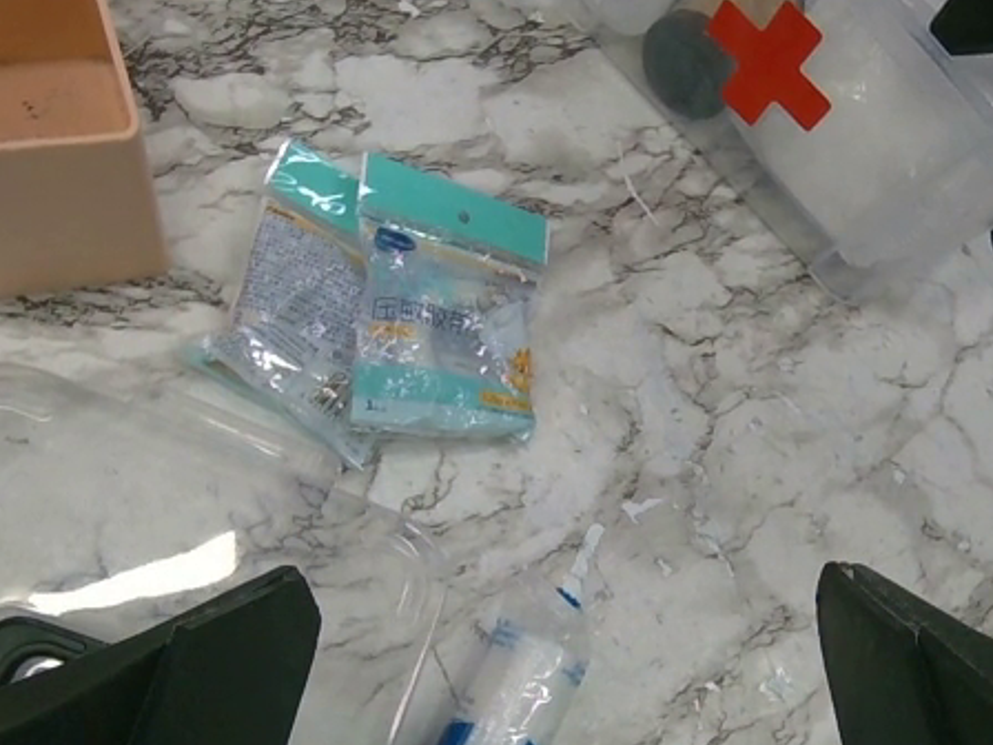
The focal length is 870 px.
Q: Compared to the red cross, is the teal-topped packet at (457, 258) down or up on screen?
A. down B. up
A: A
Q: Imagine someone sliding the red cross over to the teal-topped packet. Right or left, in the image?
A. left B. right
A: A
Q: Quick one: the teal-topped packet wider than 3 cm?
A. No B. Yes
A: B
